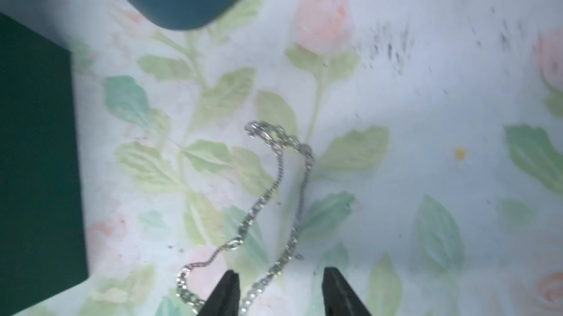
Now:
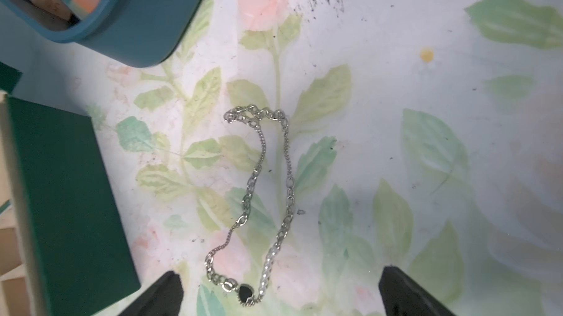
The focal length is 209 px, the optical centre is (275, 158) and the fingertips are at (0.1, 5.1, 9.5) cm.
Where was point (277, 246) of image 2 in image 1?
[265, 284]
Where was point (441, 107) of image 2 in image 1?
[457, 207]
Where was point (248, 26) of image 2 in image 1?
[299, 40]
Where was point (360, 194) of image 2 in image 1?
[361, 259]
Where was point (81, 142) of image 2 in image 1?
[52, 83]
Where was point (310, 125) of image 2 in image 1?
[334, 173]
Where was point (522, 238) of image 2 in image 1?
out of view
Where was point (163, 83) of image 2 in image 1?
[182, 55]
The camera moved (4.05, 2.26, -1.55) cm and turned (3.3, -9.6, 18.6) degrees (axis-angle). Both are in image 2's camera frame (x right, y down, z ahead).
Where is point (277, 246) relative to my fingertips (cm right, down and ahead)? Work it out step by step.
In image 1: (265, 284)
Lens distortion: small
Without the rotation = (265, 284) rotated by (-3.3, 9.6, -18.6) degrees = (345, 295)
Parallax in x = 345 - 277 = 68 px
Pixels from centre = 345 - 275 = 70 px
Depth = (focal length · move right - pixels from centre · move ahead) / parallax = (209 · 4.05 - 70 · (-1.55)) / 68 = (846.45 - (-108.5)) / 68 = 954.95 / 68 = 14.0 cm
Right of the camera ≈ 0.1 cm
Down from the camera ≈ 5.5 cm
Offset = (right, down, depth) - fingertips = (0.1, 5.5, 14.0) - (0.1, 5.1, 9.5) = (0.0, 0.4, 4.5) cm
Between the fingers? no
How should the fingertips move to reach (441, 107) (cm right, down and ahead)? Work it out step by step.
In image 1: (457, 207)
Lens distortion: small
Without the rotation = (457, 207) rotated by (-3.3, 9.6, -18.6) degrees = (542, 151)
Parallax in x = 542 - 441 = 101 px
Pixels from centre = 542 - 275 = 267 px
Depth = (focal length · move right - pixels from centre · move ahead) / parallax = (209 · 4.05 - 267 · (-1.55)) / 101 = (846.45 - (-413.85)) / 101 = 1260.3 / 101 = 12.5 cm
Right of the camera ≈ 9.9 cm
Down from the camera ≈ -2.8 cm
Offset = (right, down, depth) - fingertips = (9.9, -2.8, 12.5) - (0.1, 5.1, 9.5) = (9.8, -7.9, 3.0) cm
Between the fingers? no
